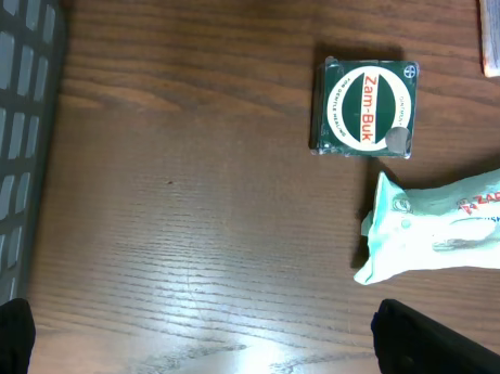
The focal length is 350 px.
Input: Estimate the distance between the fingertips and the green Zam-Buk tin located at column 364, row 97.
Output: 201 millimeters
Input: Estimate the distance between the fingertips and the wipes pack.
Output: 215 millimeters
